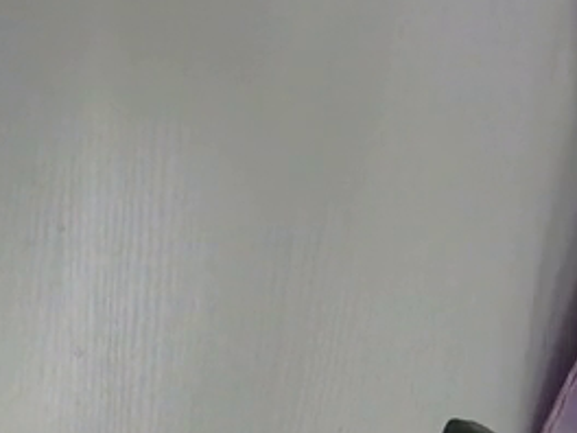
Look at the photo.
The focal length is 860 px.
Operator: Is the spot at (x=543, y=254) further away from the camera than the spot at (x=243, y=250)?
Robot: yes
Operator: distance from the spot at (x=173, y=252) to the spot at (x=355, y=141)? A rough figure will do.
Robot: The Euclidean distance from the spot at (x=173, y=252) to the spot at (x=355, y=141) measures 99 millimetres.
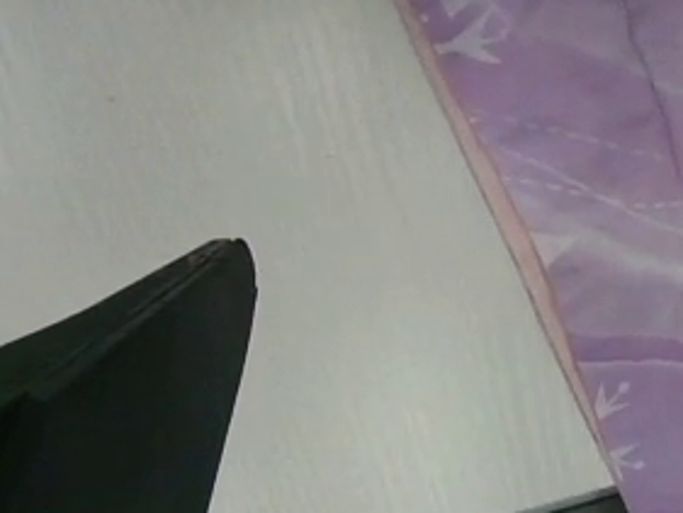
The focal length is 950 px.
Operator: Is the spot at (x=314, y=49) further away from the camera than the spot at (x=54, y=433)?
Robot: yes
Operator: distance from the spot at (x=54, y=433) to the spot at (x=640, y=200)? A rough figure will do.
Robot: The Euclidean distance from the spot at (x=54, y=433) to the spot at (x=640, y=200) measures 185 millimetres.
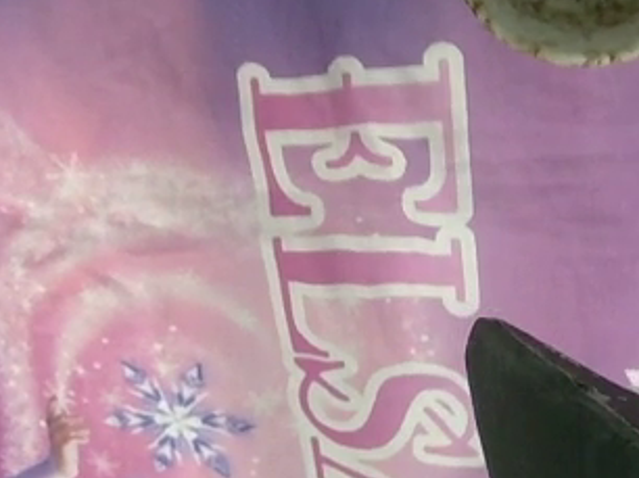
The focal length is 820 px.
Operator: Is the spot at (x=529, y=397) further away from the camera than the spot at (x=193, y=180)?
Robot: no
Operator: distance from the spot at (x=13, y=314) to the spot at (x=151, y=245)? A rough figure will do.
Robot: The Euclidean distance from the spot at (x=13, y=314) to the spot at (x=151, y=245) measures 81 millimetres.
